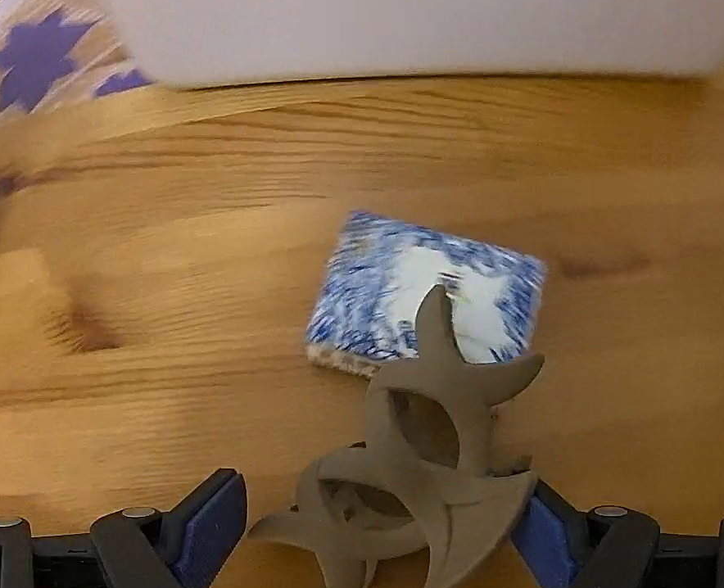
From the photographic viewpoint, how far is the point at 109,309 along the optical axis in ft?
0.66

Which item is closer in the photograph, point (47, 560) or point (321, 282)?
point (47, 560)

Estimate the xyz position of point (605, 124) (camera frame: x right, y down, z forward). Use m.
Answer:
(0.099, -0.071, 0.231)

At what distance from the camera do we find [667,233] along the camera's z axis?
20.8 cm

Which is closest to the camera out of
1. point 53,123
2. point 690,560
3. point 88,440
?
point 690,560

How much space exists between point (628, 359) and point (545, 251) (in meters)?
0.05

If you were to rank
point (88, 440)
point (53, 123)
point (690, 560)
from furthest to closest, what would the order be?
point (53, 123), point (88, 440), point (690, 560)

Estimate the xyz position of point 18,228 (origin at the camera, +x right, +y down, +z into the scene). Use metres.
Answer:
(-0.139, -0.029, 0.219)

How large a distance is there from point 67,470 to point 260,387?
7.2cm

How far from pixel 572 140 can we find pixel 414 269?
0.315 feet

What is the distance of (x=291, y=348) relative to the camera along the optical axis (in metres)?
0.19

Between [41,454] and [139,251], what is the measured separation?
8.0 centimetres

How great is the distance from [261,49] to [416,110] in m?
0.07

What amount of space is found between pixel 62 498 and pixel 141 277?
0.08 m

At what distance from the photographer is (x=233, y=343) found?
195 millimetres

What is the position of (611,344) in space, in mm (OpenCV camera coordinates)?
(83, 16, 191)

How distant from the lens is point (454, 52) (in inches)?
9.09

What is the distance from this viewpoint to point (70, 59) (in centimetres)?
26.2

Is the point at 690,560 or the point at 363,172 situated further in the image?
the point at 363,172

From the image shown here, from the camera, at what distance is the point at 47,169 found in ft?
0.76

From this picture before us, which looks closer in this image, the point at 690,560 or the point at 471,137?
the point at 690,560

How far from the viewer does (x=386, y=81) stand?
0.794 ft

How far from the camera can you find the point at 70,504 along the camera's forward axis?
0.17 metres
